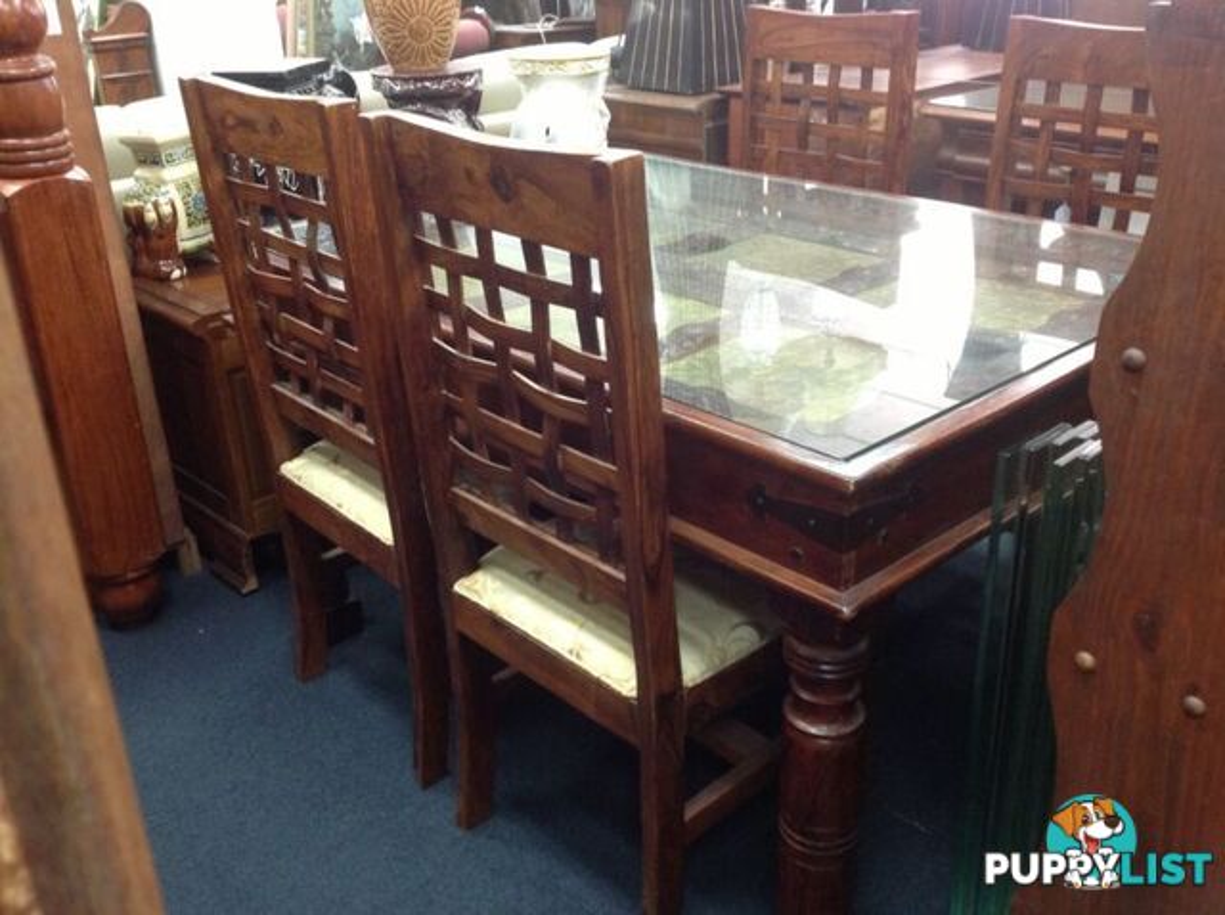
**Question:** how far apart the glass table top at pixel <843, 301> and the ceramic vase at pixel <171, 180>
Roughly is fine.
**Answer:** 1.4 meters

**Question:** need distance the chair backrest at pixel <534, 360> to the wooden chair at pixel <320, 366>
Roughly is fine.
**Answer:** 0.6 meters

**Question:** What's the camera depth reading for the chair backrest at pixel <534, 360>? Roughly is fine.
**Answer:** 2.3 meters

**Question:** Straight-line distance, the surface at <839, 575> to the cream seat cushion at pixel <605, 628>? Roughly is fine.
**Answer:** 0.4 meters

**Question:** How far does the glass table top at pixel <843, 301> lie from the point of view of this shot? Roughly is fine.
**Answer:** 2.7 meters

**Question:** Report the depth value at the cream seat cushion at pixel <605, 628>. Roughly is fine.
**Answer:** 2.5 meters

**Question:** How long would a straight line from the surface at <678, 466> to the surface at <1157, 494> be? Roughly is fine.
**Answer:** 0.7 meters

